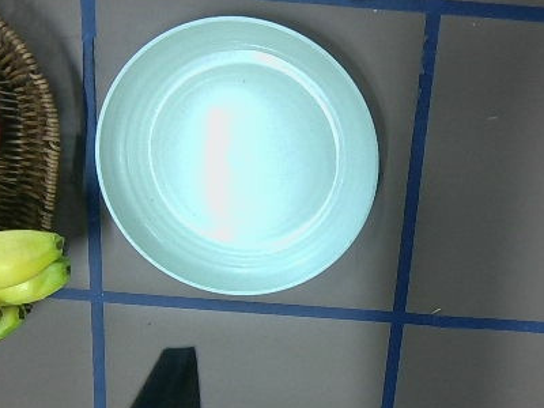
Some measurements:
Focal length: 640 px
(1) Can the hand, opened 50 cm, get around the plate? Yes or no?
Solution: yes
